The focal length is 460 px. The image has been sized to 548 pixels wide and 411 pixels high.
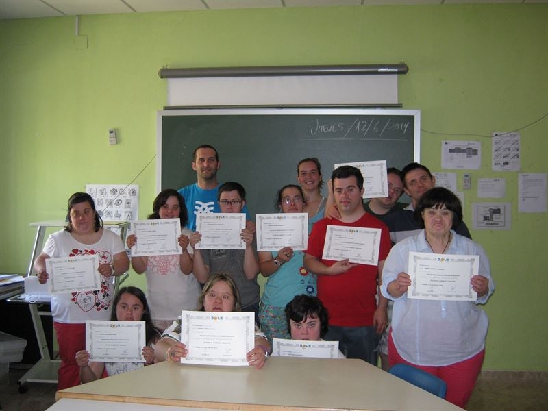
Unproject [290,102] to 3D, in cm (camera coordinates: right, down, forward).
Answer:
(14, -92, 416)

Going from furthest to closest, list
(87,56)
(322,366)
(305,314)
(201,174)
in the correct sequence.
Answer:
(87,56) → (201,174) → (305,314) → (322,366)

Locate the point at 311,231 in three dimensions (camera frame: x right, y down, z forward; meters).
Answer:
(0.25, 0.17, 3.11)

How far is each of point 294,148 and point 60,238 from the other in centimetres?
204

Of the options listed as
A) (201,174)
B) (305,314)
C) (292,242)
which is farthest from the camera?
(201,174)

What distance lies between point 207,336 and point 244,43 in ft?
9.91

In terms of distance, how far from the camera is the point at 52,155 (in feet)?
14.7

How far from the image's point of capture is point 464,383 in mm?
2285

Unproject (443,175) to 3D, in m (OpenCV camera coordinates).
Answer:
(1.50, -0.27, 4.11)

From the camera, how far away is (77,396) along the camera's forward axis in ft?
5.69

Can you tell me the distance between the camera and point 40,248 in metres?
4.24

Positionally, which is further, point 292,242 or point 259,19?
point 259,19

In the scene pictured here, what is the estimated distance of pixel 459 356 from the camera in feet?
7.50

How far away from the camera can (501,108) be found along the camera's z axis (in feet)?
13.4

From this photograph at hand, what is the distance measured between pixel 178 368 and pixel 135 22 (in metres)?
3.48

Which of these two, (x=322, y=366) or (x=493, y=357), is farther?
(x=493, y=357)

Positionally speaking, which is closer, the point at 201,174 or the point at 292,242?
the point at 292,242

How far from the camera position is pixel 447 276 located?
228 centimetres

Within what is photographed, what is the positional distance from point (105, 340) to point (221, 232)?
1.01m

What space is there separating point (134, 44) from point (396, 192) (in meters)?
2.78

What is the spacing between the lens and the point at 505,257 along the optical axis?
4.12 meters

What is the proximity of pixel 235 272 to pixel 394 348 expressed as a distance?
3.88ft

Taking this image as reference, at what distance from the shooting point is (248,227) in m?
3.14
